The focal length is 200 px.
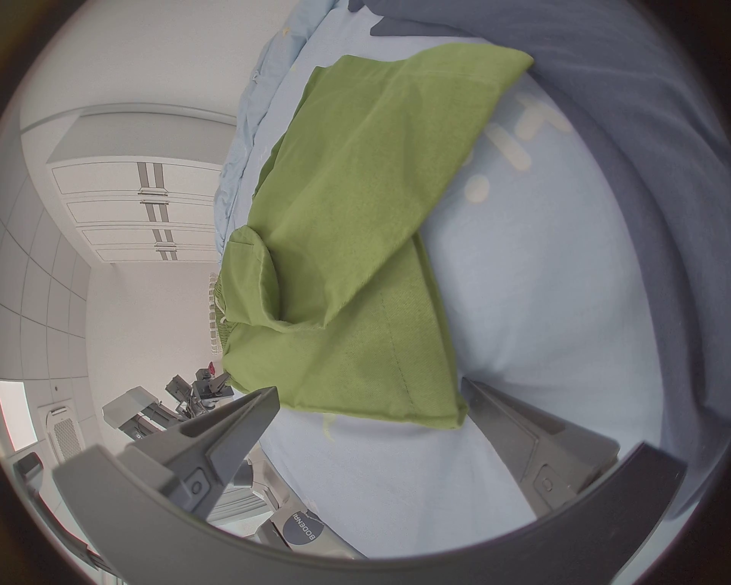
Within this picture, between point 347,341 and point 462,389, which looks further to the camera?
point 347,341

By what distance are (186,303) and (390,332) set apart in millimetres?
3157

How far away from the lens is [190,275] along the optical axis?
203.4 cm

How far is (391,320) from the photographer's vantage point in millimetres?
88

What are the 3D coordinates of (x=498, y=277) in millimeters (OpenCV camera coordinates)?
(47, -5, 61)

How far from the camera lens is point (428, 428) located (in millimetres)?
80

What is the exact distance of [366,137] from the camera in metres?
0.08

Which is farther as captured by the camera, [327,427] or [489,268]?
[327,427]

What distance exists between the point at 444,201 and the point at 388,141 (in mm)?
37

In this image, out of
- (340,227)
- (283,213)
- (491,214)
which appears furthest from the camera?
(283,213)

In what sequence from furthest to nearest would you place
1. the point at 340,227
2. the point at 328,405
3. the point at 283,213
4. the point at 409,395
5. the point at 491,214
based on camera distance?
1. the point at 283,213
2. the point at 328,405
3. the point at 340,227
4. the point at 409,395
5. the point at 491,214

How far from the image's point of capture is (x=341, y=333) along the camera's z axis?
11.2 cm

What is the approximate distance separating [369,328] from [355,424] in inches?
2.98

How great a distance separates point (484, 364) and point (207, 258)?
2.75 metres

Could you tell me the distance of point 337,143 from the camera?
4.74 inches

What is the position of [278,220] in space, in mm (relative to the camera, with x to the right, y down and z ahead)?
(-86, -72, 180)

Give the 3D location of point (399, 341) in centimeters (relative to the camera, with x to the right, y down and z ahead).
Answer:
(1.5, 2.2, 8.6)

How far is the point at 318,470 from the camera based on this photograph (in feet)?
0.57

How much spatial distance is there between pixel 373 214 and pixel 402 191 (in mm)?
17

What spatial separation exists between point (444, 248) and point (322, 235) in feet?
0.24

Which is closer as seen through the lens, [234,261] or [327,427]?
[327,427]

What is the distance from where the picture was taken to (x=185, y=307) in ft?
6.93

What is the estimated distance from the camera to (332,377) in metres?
0.12
